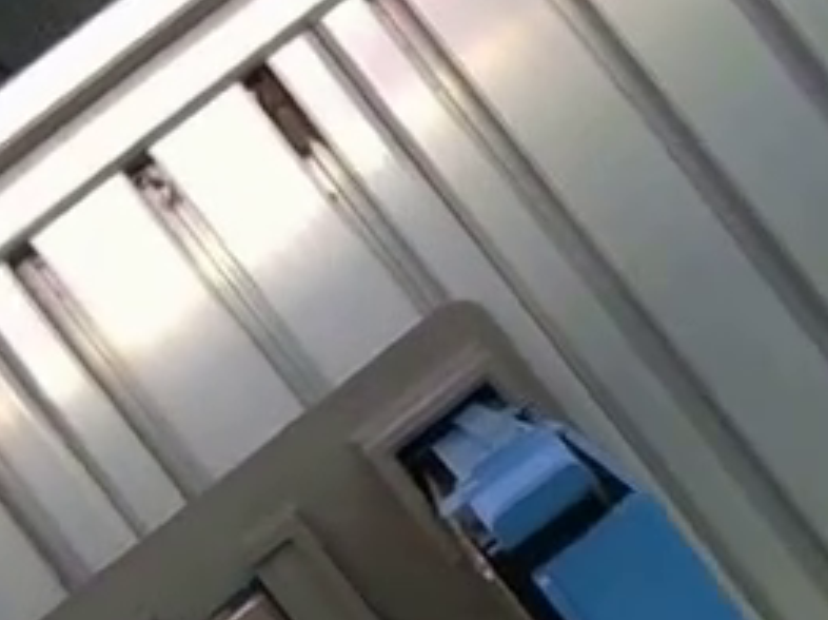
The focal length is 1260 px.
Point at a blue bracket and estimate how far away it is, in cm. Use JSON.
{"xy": [627, 580], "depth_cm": 17.7}
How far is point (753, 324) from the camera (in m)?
0.339
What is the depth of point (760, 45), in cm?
34.2
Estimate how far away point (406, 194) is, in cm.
34.0
